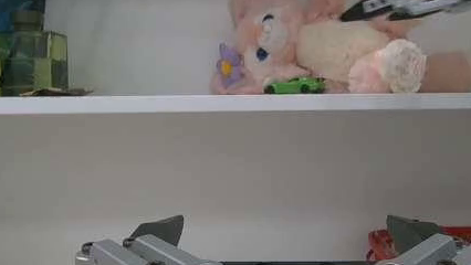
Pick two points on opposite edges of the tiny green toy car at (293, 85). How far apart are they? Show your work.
Actual size ≈ 7.8 cm
Endpoints: (265, 87), (324, 84)
Size in the image = √((324 − 265)² + (87 − 84)²) = 59 px
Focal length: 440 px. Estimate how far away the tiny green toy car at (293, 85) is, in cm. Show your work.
Depth = focal length × actual size ÷ size in the image = 440 × 7.8 ÷ 59 = 58.2 cm
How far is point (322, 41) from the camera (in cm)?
61.0
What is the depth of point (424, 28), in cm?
73.4
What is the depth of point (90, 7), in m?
0.697
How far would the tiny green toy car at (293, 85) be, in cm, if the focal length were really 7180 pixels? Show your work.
Depth = focal length × actual size ÷ size in the image = 7180 × 7.8 ÷ 59 = 949.2 cm
